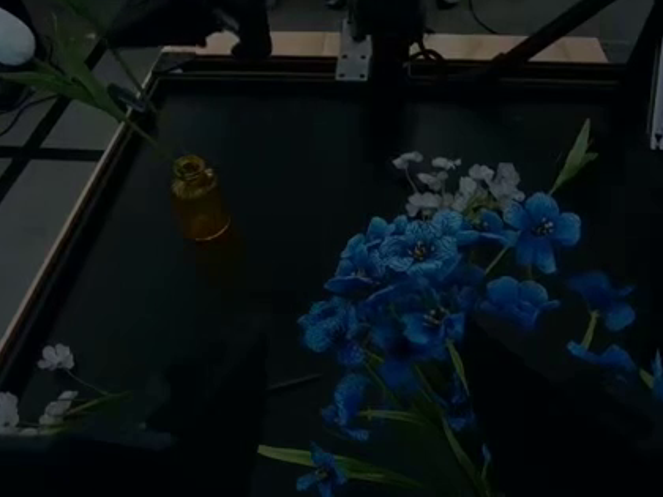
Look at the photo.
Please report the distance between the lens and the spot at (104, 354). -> 52.0 centimetres
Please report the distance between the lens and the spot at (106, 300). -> 56.4 centimetres
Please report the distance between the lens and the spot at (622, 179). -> 66.6 centimetres
